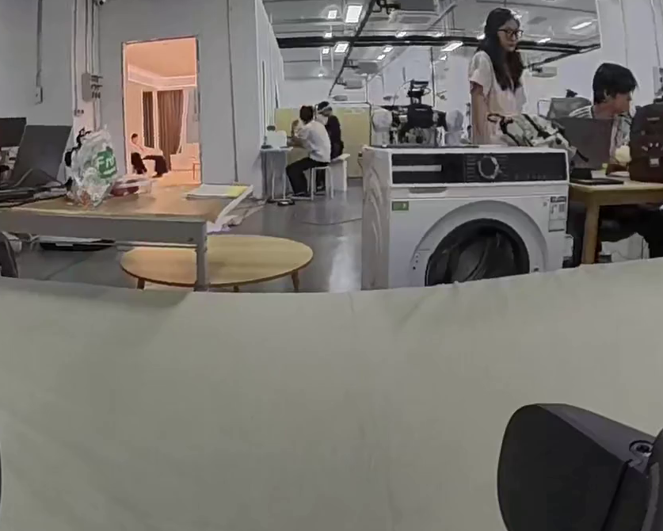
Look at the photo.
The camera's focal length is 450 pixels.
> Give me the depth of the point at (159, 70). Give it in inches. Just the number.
214.6
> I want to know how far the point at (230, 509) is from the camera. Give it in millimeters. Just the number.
361
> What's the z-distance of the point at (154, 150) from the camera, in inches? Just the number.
225.6
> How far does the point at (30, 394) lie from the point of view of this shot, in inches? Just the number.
18.7
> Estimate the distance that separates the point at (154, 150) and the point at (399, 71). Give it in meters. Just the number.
4.090
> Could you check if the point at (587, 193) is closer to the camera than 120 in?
yep
